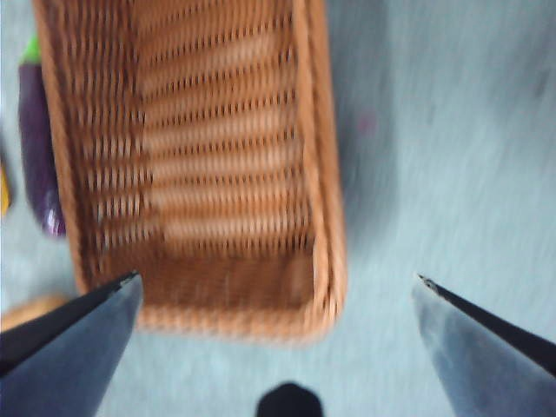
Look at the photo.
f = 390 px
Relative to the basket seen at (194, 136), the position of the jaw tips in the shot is lower.
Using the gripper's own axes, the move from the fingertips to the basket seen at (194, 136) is 6cm to the left, 2cm up and 16cm forward.
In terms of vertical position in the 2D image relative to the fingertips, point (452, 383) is further down.
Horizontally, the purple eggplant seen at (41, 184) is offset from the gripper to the left.
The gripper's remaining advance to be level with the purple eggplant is 18cm.
